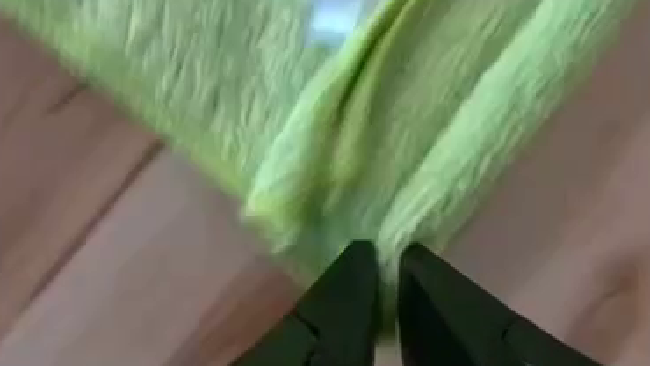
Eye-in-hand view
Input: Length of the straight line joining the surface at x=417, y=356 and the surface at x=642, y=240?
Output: around 9.3 cm
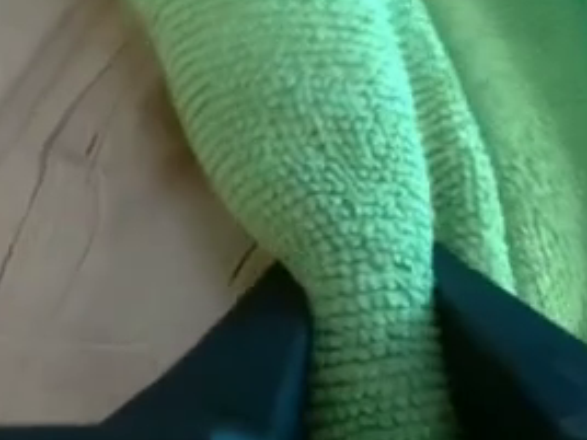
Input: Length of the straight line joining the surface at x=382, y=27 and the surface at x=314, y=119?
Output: around 2.4 cm
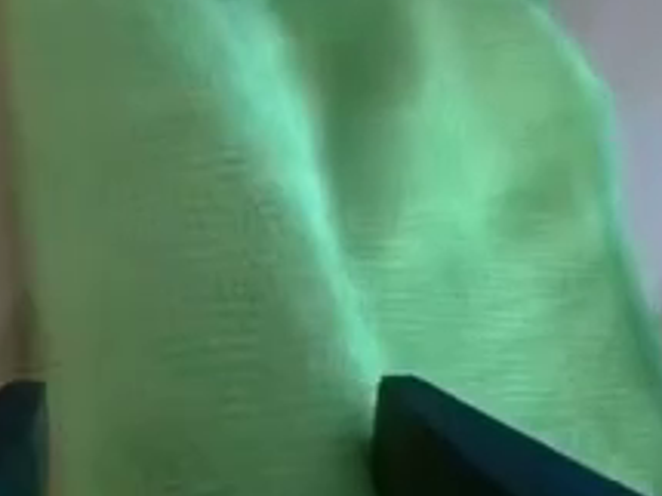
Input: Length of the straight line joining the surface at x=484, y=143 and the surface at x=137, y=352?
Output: around 9.1 cm
